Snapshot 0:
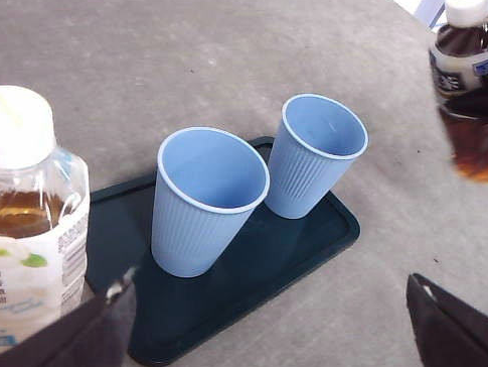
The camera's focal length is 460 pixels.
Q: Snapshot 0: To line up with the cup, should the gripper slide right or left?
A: right
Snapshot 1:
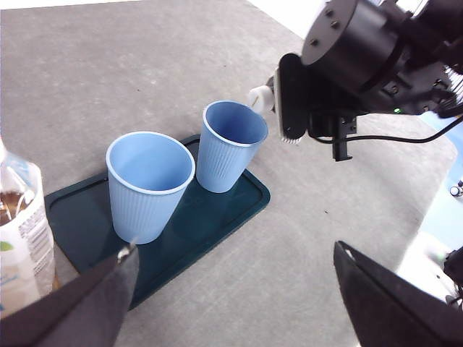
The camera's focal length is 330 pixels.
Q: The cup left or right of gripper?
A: left
